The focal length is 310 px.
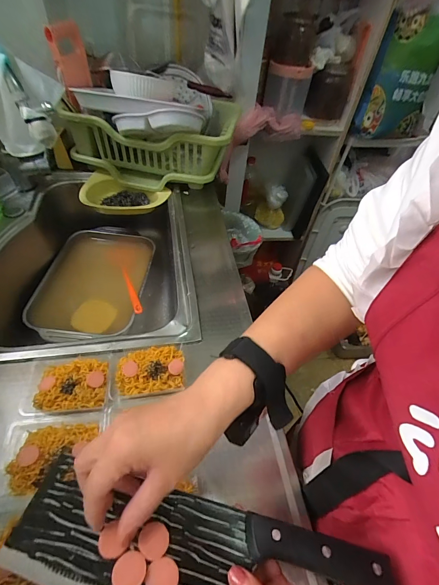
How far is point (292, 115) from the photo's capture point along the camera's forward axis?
929 millimetres

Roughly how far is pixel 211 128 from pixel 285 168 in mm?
467

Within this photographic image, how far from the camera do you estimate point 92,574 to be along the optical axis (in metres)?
0.21

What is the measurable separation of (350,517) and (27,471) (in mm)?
360

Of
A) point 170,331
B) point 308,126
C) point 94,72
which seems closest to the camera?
point 170,331

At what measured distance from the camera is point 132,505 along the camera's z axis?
0.717 ft

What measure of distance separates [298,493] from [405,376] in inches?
11.76

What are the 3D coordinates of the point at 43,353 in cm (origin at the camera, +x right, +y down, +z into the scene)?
(-27.9, 9.7, 48.4)

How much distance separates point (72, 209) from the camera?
2.837ft

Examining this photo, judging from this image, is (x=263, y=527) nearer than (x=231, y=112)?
Yes

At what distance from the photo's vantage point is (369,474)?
279 mm

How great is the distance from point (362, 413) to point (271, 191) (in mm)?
1094

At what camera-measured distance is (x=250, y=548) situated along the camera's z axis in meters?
0.24

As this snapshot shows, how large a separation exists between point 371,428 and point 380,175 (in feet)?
3.93

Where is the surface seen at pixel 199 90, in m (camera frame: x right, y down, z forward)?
(-0.053, -0.531, 0.802)

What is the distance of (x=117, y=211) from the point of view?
0.79m

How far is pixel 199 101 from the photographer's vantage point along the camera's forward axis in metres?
0.87

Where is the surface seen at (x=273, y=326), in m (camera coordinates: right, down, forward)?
(0.050, 0.031, 0.281)

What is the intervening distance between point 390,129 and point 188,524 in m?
1.19

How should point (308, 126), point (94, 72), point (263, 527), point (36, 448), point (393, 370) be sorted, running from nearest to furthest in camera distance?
point (393, 370) < point (263, 527) < point (36, 448) < point (94, 72) < point (308, 126)

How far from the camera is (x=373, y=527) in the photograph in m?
0.28

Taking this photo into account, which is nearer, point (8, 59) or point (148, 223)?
point (8, 59)

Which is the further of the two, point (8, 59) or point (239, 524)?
point (8, 59)
